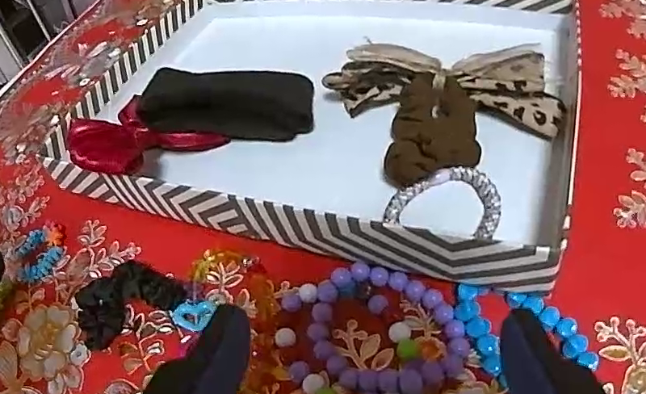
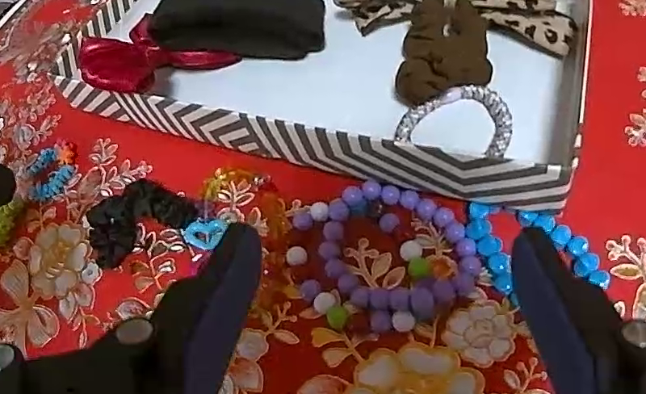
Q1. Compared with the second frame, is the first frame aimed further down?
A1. No.

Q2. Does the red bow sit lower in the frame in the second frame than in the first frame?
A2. No.

